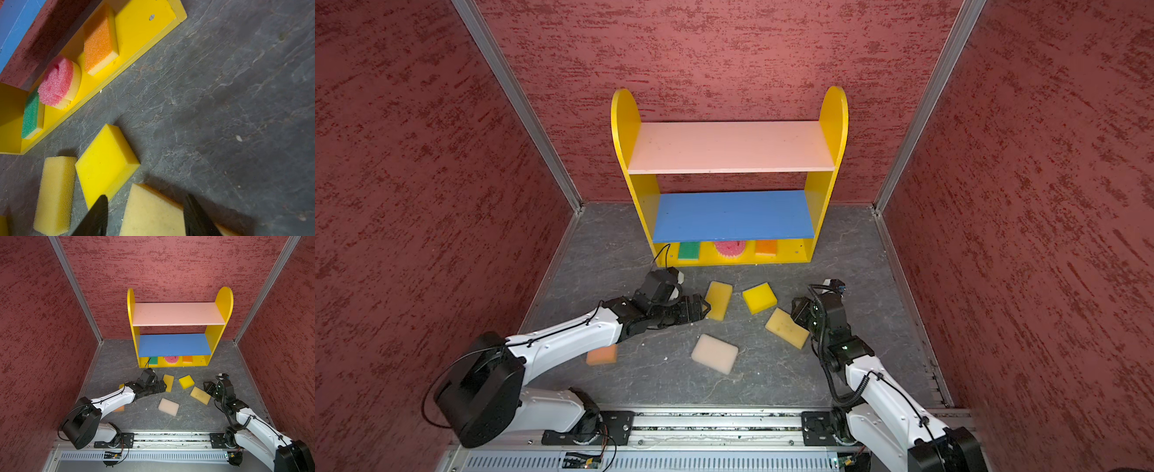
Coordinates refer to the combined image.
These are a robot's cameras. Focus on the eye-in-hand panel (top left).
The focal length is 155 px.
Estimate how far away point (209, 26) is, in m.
0.190
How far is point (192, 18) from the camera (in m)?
0.207
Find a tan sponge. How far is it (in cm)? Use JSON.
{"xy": [152, 225], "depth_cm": 15.1}
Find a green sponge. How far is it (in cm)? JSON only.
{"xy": [32, 115], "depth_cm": 37.6}
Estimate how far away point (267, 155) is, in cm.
13.0
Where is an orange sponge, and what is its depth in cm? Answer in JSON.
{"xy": [99, 41], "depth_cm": 27.3}
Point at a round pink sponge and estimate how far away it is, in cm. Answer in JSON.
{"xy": [56, 81], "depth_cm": 29.6}
